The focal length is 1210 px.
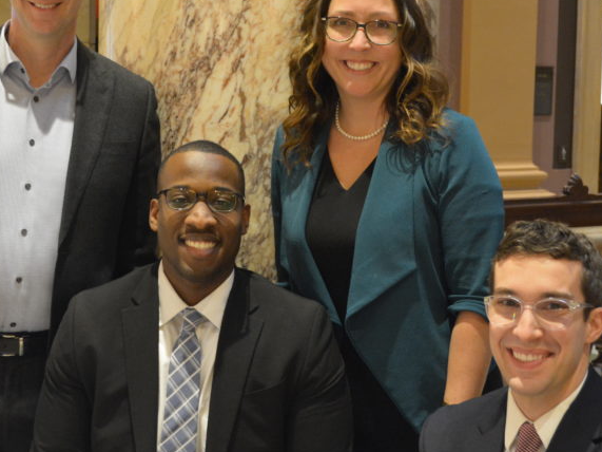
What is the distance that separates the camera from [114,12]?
10.1 feet

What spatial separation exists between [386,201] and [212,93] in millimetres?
621

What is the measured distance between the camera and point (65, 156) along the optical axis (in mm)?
2640

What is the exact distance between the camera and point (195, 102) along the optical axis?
2.82m

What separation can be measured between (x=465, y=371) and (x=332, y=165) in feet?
1.62

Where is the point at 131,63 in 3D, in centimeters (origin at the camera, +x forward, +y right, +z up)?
(301, -43, 41)

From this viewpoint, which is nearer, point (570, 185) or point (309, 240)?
point (309, 240)

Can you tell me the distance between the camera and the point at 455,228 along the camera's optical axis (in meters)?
2.35

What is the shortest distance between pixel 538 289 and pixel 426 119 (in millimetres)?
546

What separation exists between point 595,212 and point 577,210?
0.10 m

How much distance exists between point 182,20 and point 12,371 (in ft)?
2.96

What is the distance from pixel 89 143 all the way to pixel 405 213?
0.74 m

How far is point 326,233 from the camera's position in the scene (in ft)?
7.93

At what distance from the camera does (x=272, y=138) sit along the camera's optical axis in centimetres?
275

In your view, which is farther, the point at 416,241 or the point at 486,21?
the point at 486,21

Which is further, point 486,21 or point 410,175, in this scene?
point 486,21

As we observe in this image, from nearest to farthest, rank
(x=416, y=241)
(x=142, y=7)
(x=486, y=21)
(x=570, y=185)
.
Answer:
(x=416, y=241), (x=142, y=7), (x=570, y=185), (x=486, y=21)

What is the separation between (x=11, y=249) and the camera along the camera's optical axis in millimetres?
2613

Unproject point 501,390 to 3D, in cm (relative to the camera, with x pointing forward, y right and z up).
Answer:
(212, 35, -28)

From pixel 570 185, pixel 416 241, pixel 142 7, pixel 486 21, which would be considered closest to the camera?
pixel 416 241

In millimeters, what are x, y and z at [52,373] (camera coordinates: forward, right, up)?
(2426, -500, -295)

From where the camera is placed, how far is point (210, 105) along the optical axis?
279cm

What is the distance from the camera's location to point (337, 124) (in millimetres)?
2516
